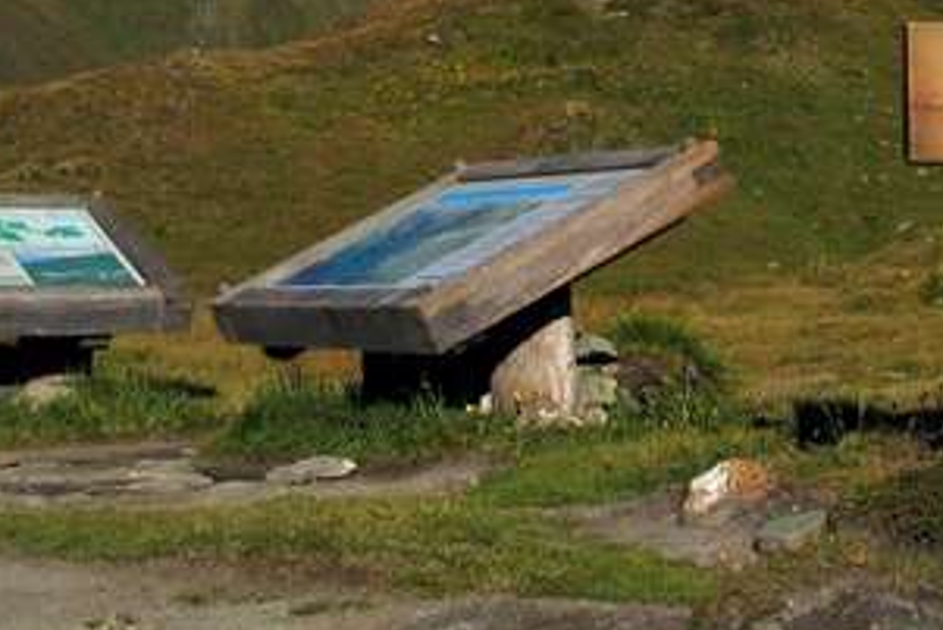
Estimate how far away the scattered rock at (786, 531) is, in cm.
977.3
